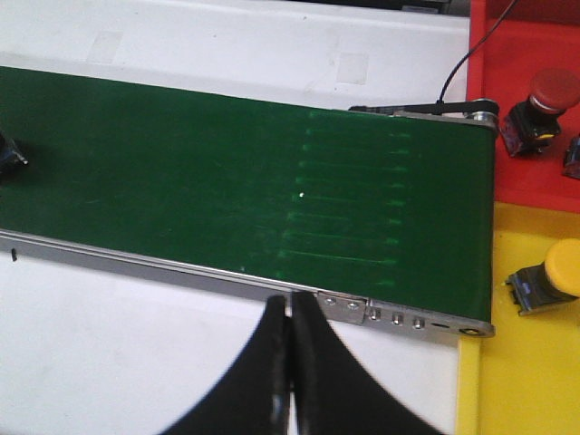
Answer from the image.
(1) how much to nudge the hand left or right for the red button at (x=555, y=86)
No need to be exact.
Solution: 20 centimetres right, more or less.
(2) How far apart are the fingertips and the green conveyor belt at (x=361, y=204)? No need to be exact.
Solution: Around 22 centimetres, I'd say.
(3) What planar move lines the claw up with the yellow tray at (x=518, y=385), no forward motion? No need to be exact.
Solution: Roughly 16 centimetres right and 17 centimetres down.
(4) Is the gripper going to be short of the red button at (x=555, y=86) even after moving 20 centimetres in the direction it points?
Solution: Yep.
